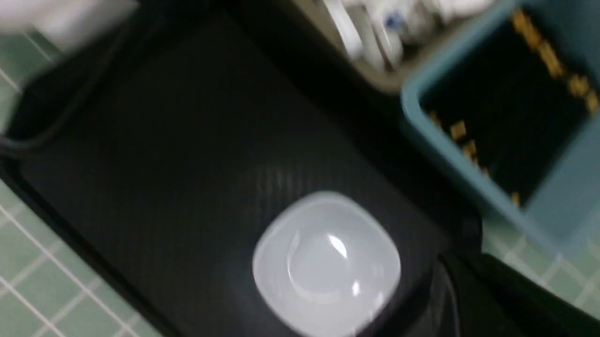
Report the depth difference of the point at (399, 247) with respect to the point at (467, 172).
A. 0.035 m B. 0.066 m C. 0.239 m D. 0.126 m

B.

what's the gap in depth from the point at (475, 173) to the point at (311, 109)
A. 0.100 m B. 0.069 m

B.

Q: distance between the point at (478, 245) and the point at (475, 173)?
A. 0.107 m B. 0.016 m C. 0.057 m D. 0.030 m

A.

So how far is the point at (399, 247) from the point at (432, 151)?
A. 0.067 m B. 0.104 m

B.

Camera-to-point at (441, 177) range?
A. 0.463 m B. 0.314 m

A.

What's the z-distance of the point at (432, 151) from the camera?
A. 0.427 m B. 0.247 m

A.

